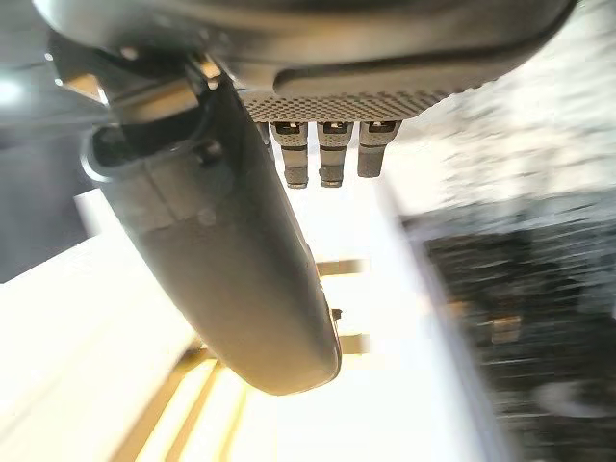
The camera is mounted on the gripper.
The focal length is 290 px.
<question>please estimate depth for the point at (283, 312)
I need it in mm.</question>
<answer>78</answer>
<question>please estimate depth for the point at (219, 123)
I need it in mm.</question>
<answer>55</answer>
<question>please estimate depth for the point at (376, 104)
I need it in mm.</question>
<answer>84</answer>
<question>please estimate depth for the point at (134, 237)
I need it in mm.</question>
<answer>64</answer>
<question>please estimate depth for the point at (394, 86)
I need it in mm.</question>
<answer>73</answer>
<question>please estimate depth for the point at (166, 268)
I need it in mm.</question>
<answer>65</answer>
